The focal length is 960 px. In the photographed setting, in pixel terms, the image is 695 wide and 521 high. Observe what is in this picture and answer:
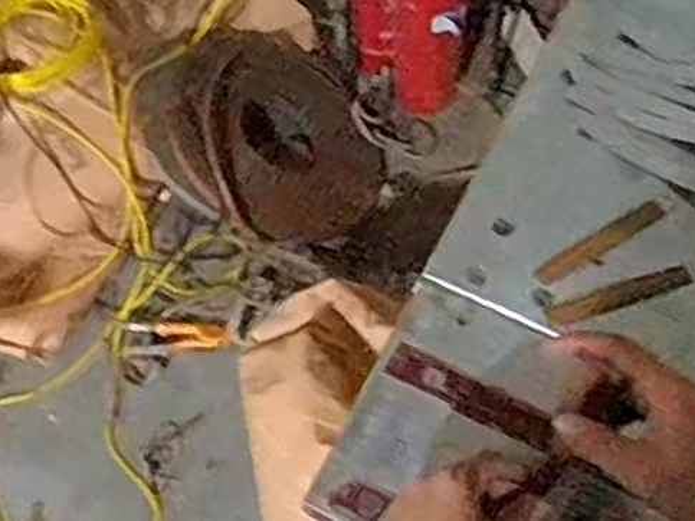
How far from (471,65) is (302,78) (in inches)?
13.69

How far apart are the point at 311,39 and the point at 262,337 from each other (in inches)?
30.47

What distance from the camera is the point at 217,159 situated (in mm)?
1691

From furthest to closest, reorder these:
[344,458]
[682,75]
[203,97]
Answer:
[203,97] → [682,75] → [344,458]

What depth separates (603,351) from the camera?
0.629m

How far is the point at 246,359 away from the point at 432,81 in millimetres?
822

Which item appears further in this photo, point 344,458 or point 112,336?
point 112,336

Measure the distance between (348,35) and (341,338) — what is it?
79.6 cm

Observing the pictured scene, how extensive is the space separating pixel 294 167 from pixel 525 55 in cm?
55.6

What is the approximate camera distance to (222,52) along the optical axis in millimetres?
1812

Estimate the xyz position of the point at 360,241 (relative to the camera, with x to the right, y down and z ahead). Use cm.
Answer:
(2.4, -3.6, 178.0)

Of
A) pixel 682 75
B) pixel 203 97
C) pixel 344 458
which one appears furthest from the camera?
pixel 203 97

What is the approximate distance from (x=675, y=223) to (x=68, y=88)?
112.8 cm

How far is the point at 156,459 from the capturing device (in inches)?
63.16

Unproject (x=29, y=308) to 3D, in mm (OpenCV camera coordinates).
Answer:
(-543, 82, 1652)

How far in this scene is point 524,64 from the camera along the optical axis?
195.5 centimetres

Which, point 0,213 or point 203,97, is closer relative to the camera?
point 0,213

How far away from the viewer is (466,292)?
0.832 metres

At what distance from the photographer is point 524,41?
1944mm

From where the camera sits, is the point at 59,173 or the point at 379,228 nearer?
the point at 59,173

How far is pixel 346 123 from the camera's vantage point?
6.061 ft

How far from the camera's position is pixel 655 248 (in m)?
0.837

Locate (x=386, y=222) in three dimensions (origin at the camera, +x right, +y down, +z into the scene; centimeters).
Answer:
(7.3, -7.1, 179.7)
